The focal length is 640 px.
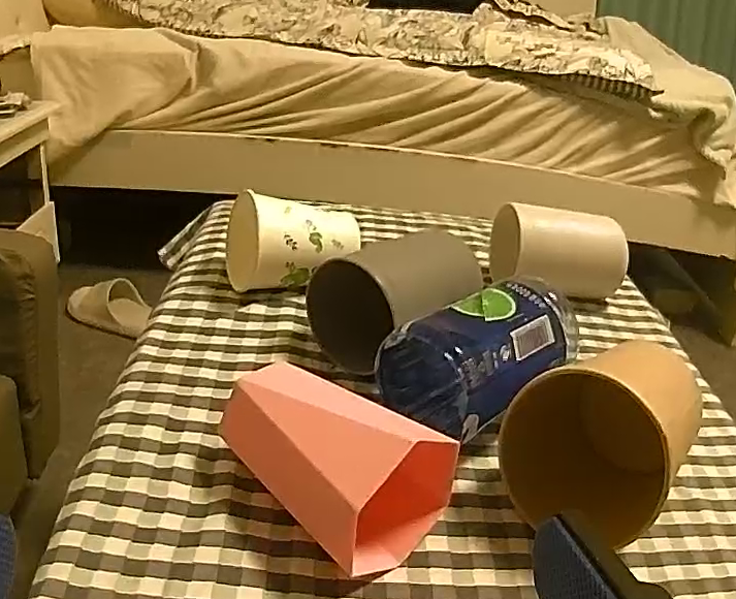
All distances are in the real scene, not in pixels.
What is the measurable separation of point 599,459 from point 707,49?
122.35 inches

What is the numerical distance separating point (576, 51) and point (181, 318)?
47.87 inches

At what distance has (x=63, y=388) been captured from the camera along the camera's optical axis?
109.0 centimetres

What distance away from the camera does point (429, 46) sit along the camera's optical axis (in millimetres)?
1326

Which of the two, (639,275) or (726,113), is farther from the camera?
(639,275)

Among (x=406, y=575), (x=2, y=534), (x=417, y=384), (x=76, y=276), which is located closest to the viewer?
(x=2, y=534)

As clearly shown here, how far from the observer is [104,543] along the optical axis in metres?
0.241

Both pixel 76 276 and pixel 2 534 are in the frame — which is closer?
pixel 2 534

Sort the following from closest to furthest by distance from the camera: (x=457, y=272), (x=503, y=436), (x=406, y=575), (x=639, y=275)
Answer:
(x=406, y=575) → (x=503, y=436) → (x=457, y=272) → (x=639, y=275)

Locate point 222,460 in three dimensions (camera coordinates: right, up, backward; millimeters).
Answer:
(-71, -79, -300)

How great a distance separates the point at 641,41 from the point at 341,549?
217.1cm

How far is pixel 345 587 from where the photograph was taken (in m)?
0.245

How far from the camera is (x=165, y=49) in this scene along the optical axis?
4.191 feet

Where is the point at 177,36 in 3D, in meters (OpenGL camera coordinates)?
(-0.404, 0.589, -1.280)

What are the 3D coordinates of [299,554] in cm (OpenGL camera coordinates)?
(-2.7, -10.9, -25.7)

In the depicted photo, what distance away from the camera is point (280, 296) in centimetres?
44.5

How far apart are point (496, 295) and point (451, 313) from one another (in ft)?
0.122

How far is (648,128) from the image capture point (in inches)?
52.71

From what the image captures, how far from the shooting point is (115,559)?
23.6 cm

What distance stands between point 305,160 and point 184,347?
1015 mm

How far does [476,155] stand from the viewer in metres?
1.366

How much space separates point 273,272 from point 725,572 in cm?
33.4

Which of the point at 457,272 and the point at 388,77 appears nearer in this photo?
the point at 457,272
